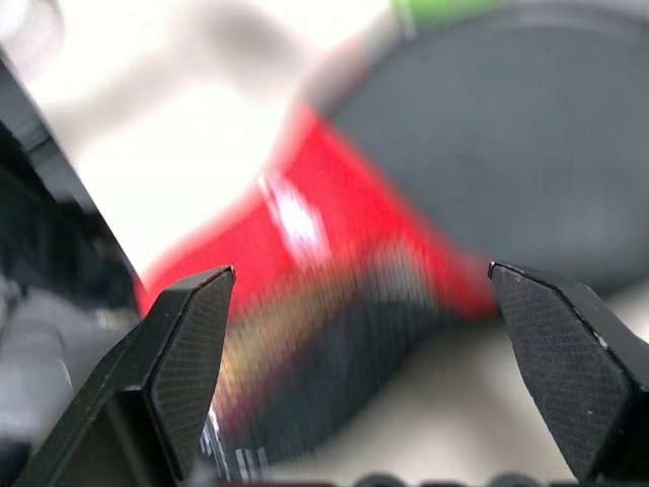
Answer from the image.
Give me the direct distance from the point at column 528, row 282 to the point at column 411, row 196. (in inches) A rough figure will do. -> It comes to 4 inches.
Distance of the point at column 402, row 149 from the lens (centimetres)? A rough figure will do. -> Close to 20 centimetres.
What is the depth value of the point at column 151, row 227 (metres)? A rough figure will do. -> Looks like 0.23 metres.
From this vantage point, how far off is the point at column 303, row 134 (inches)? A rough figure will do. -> It's roughly 9 inches from the lens.
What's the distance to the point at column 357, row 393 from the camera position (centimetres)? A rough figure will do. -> I'd say 16 centimetres.
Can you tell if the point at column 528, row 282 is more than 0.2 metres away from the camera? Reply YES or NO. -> NO
